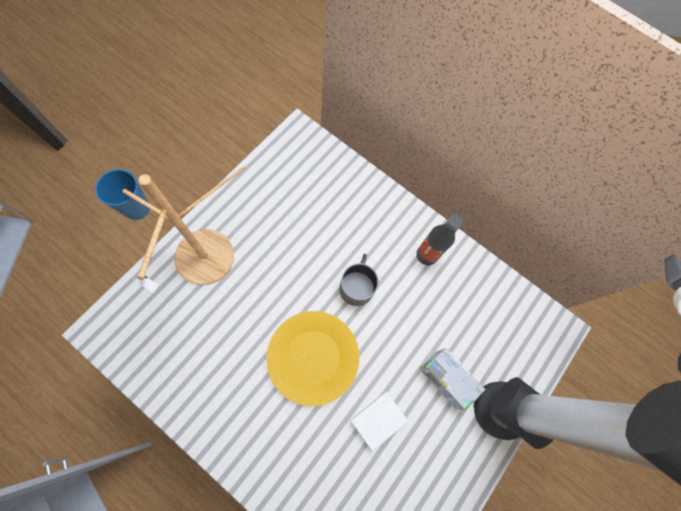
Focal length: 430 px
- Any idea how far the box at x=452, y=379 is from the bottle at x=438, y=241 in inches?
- ~12.2 inches
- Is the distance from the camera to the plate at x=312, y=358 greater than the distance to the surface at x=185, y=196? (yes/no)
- no
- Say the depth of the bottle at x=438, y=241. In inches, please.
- ~38.0 inches
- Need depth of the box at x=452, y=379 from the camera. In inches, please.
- ~37.6 inches
